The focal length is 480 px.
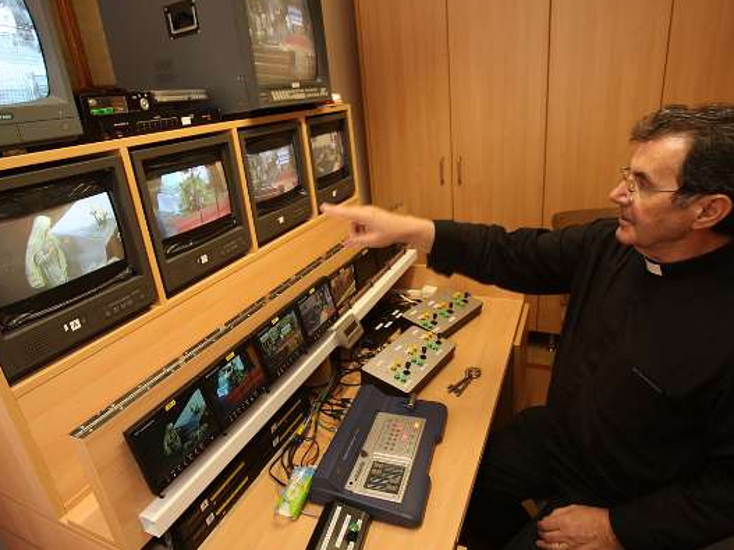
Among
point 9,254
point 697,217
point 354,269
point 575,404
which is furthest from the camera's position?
point 354,269

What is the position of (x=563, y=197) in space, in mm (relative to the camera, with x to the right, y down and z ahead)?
(1069, -426, 2697)

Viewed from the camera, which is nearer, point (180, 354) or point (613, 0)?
point (180, 354)

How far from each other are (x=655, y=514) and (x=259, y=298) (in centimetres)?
112

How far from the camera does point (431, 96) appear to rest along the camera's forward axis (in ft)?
9.08

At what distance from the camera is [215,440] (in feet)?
3.53

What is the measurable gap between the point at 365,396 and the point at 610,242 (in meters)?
0.82

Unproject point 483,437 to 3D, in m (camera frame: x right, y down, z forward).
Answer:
(0.32, 0.45, 1.34)

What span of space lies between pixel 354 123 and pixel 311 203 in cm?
158

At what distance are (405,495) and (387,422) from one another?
0.82 feet

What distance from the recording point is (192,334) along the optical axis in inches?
47.7

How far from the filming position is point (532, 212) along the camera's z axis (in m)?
2.78

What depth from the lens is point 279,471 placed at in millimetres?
1268

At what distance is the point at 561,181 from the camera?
105 inches

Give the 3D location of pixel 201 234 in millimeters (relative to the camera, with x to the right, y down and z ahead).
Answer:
(-436, -105, 1226)

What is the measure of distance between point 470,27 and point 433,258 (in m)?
1.66

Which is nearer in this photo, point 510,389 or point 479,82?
point 510,389

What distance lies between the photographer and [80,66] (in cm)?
176

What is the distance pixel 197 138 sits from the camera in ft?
3.87

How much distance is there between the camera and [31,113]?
847 millimetres

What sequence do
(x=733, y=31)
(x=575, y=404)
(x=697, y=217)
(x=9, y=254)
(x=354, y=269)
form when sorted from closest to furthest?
1. (x=9, y=254)
2. (x=697, y=217)
3. (x=575, y=404)
4. (x=354, y=269)
5. (x=733, y=31)

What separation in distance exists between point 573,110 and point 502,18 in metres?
0.59
